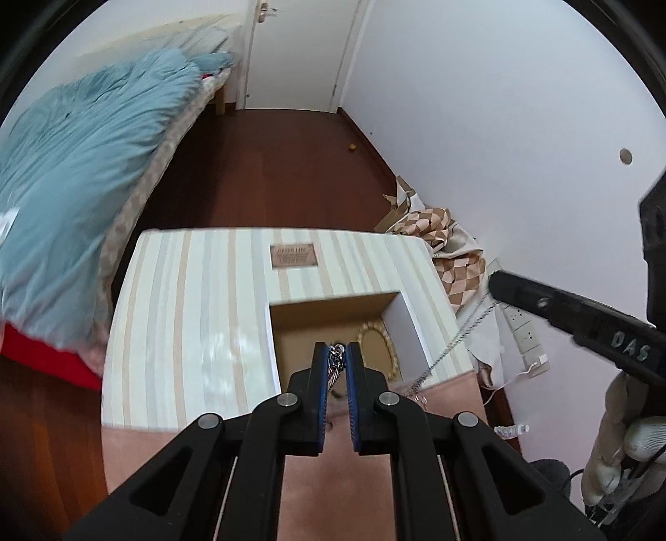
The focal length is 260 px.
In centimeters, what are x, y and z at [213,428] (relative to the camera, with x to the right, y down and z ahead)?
(-3.6, 4.3, 6.0)

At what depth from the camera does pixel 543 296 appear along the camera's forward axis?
0.10 m

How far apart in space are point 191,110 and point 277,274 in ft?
3.12

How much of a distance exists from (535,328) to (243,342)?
0.84 meters

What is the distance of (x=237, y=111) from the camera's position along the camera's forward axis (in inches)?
69.00

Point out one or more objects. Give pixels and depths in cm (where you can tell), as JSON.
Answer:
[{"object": "pink mat", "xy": [450, 387], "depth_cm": 34.2}, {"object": "gold beaded bracelet", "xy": [375, 348]}, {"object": "striped cloth", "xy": [187, 316], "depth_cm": 31.5}, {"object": "open cardboard box", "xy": [287, 333], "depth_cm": 33.6}, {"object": "thick silver chain bracelet", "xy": [335, 366]}]

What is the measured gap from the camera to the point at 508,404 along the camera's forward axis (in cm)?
71.2

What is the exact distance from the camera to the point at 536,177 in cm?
57.1

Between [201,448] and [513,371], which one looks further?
[513,371]

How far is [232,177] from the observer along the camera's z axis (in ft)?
3.93

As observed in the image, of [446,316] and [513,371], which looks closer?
[446,316]

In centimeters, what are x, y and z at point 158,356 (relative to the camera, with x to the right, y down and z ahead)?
(-23.6, 10.0, 27.2)

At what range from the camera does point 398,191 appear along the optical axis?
1.01 m

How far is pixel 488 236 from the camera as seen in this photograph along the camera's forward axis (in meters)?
0.82

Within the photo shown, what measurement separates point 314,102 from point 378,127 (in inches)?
35.63

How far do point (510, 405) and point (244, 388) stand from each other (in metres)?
0.94

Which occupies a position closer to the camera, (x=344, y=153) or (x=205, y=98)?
(x=205, y=98)

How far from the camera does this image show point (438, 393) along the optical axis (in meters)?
0.33
